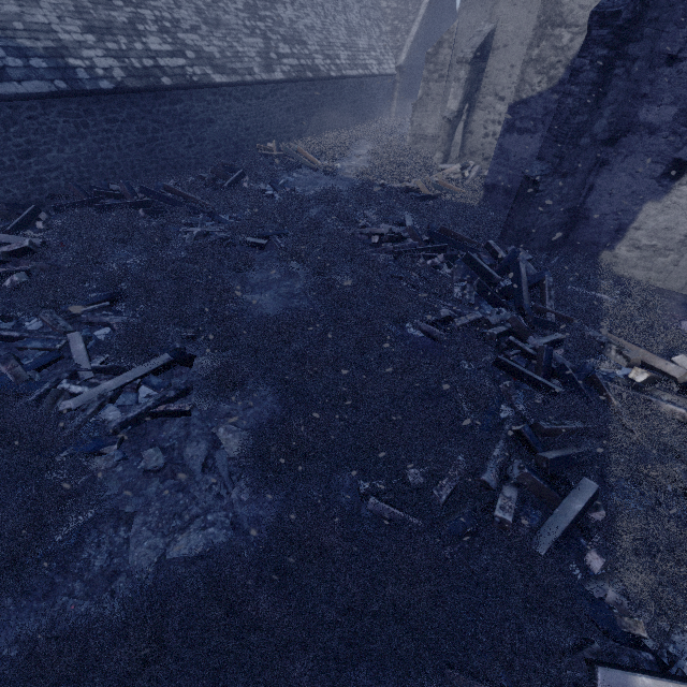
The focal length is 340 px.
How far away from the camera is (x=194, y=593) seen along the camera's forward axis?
335 cm

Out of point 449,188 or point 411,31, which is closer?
point 449,188

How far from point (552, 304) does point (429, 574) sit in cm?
586

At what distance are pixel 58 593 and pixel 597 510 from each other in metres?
5.87

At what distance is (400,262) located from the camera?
335 inches

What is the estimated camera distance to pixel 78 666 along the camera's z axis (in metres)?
2.82

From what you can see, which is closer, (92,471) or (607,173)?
(92,471)

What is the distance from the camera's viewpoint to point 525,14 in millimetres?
12008

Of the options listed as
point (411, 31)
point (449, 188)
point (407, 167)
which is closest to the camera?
point (449, 188)

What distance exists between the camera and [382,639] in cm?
308

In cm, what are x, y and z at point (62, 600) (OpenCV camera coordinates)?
(-275, 252, 337)

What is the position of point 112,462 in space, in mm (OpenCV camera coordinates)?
(-2952, 1513, 4383)

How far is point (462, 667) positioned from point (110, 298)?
7731 mm

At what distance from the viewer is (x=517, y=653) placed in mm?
3100

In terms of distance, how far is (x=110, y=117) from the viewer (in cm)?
1025

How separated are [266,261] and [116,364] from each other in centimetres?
393

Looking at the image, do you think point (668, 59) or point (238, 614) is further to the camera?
point (668, 59)

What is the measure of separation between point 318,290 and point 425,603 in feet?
19.3

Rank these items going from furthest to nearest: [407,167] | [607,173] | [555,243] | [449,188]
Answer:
[407,167] > [449,188] > [555,243] > [607,173]

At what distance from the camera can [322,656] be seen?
2.96 metres

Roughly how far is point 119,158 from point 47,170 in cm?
207

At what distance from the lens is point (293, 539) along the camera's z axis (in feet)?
12.4

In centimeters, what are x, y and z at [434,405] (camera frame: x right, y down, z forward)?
(140, 95, 529)
